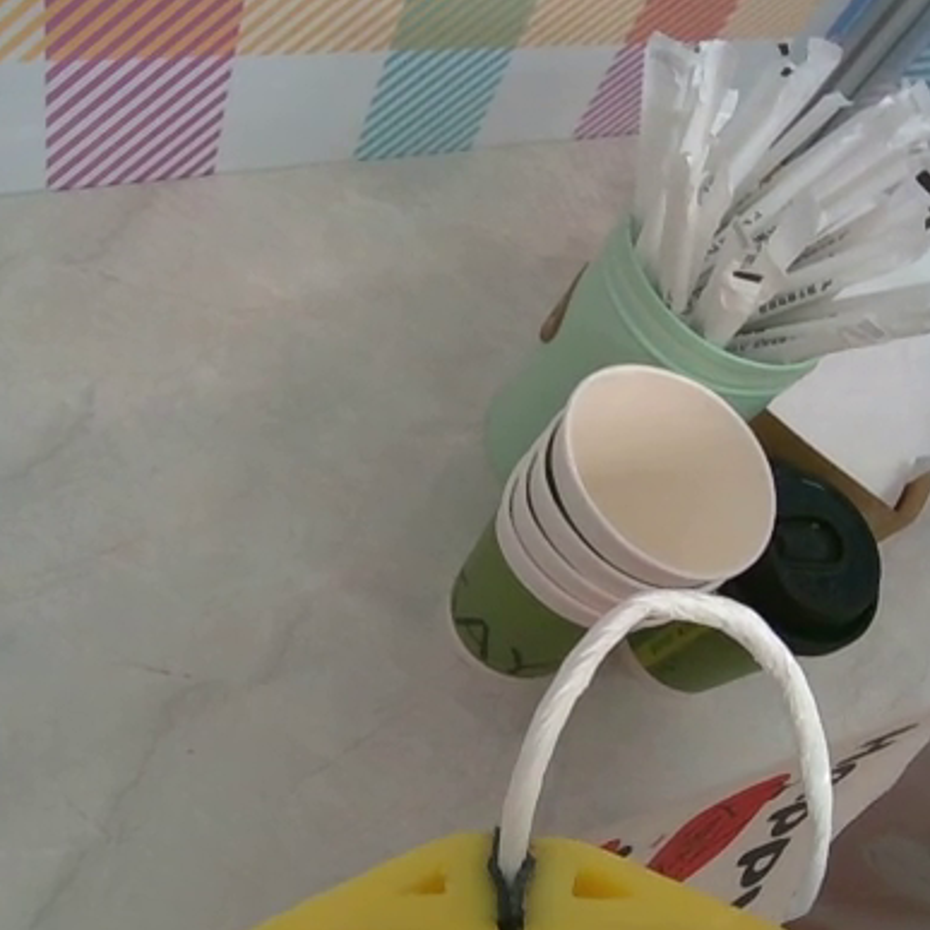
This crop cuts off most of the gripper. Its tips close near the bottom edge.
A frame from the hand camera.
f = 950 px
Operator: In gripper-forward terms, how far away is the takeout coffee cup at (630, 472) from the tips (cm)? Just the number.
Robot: 27.8
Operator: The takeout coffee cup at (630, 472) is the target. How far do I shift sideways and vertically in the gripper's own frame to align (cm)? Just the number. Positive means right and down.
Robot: +4.8, +6.9
